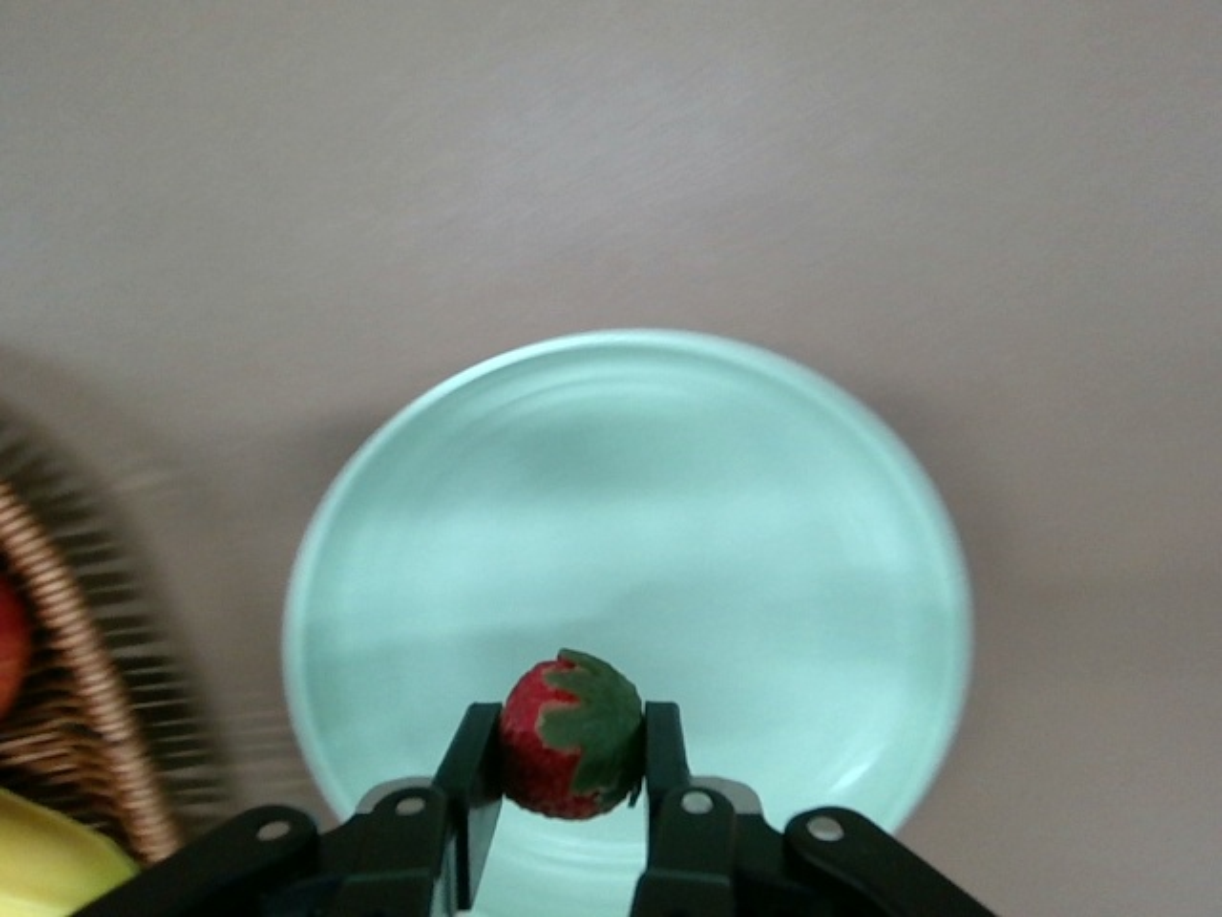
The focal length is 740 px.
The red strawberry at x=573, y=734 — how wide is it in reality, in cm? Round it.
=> 3 cm
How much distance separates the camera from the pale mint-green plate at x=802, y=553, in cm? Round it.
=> 23 cm
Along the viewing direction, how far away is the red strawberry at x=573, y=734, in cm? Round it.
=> 14 cm
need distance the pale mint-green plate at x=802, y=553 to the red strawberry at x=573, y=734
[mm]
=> 114 mm
